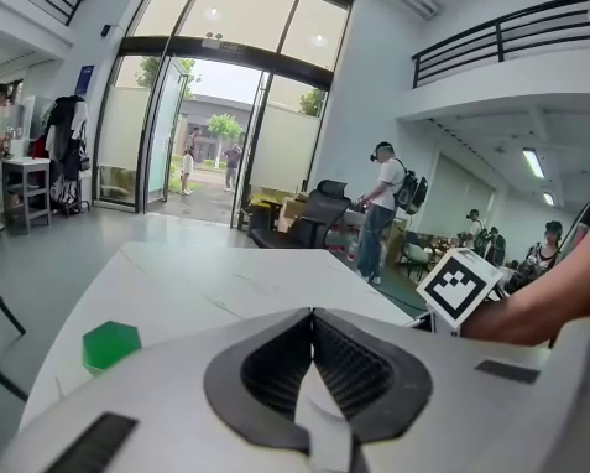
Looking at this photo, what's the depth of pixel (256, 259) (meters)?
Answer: ~0.573 m.
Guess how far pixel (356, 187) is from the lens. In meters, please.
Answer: ~2.719 m.
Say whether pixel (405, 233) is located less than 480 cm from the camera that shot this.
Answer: Yes.
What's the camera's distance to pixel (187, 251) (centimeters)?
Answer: ~51.7 cm.
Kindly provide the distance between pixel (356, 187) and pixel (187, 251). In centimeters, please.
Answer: ~266.5 cm.
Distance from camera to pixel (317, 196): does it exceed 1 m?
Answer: Yes.
